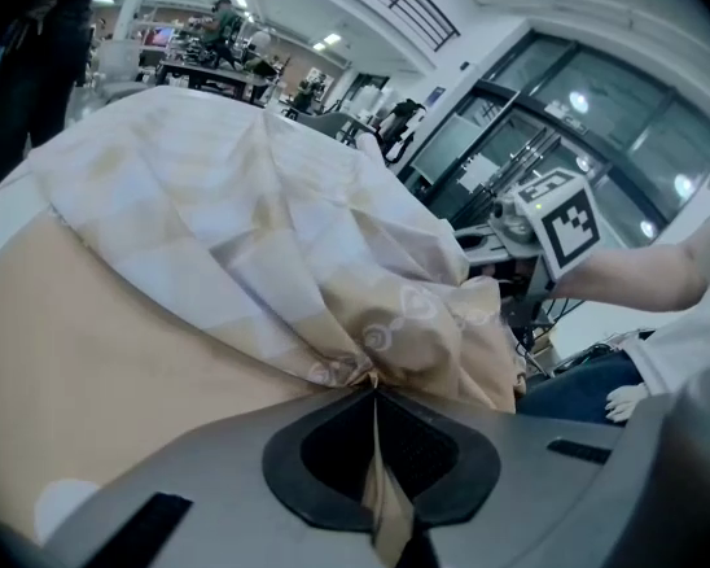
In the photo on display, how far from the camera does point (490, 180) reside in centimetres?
229.7

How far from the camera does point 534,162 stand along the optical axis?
1774 millimetres

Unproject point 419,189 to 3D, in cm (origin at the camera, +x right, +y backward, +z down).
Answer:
(125.9, -360.5, -190.2)

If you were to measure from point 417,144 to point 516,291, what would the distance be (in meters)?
4.29

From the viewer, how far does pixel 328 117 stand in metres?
1.33

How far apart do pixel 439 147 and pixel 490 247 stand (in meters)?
4.10

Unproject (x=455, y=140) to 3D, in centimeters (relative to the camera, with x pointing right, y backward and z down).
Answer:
(173.5, -280.1, -259.2)

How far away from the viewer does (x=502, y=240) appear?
16.5cm

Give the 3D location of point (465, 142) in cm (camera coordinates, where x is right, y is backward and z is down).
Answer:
(184.0, -264.1, -246.8)

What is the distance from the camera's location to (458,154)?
2757 mm

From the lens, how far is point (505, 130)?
6.759ft

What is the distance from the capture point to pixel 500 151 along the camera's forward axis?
217.0 centimetres

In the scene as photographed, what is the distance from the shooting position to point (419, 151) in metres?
3.41

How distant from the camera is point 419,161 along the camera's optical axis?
11.283ft
